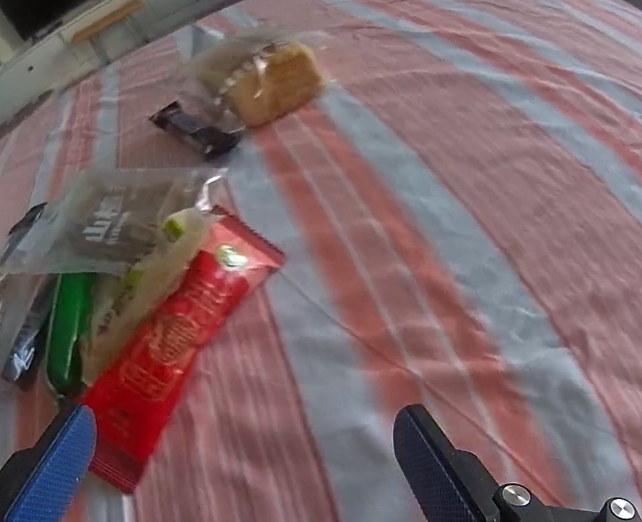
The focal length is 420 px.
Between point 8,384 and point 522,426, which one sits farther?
point 8,384

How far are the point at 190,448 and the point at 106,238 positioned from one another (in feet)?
0.44

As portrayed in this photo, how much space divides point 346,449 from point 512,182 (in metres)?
0.16

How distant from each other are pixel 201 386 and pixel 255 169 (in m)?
0.15

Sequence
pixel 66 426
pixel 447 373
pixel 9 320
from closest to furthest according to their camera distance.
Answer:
pixel 66 426 → pixel 447 373 → pixel 9 320

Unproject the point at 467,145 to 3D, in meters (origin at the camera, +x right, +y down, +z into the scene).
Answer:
(0.091, -0.070, 0.238)

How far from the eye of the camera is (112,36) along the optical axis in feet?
7.26

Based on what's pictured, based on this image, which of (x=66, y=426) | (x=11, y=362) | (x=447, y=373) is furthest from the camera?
(x=11, y=362)

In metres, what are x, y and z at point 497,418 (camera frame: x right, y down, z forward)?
(0.070, 0.058, 0.143)

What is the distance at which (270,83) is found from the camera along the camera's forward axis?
27.6 cm

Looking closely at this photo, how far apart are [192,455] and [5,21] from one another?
10.510ft

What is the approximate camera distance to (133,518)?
142 millimetres

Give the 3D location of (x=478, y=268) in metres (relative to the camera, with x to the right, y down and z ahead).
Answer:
(0.074, 0.002, 0.185)

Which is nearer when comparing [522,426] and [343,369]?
[522,426]

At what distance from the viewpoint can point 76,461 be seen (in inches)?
3.39

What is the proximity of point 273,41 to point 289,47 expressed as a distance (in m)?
0.01

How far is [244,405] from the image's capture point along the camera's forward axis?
16.9cm

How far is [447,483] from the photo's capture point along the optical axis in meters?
0.08

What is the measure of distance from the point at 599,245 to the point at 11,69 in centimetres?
311.2

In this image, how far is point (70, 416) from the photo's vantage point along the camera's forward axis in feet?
0.29

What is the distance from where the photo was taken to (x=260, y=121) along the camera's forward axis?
29.1 cm

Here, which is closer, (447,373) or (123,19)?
(447,373)

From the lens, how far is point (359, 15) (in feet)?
1.32
